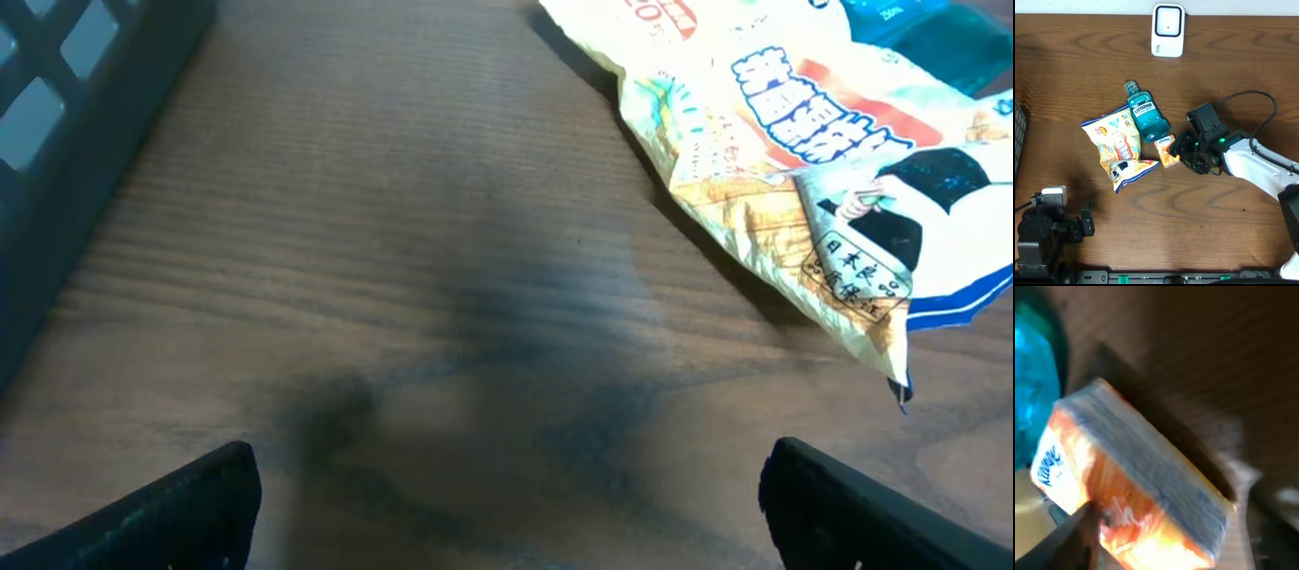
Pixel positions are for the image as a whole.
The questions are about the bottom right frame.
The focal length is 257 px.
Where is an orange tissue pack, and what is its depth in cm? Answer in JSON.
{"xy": [1128, 499], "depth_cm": 8.2}
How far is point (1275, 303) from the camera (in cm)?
6.4
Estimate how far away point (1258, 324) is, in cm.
6.8
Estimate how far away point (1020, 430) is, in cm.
10.7
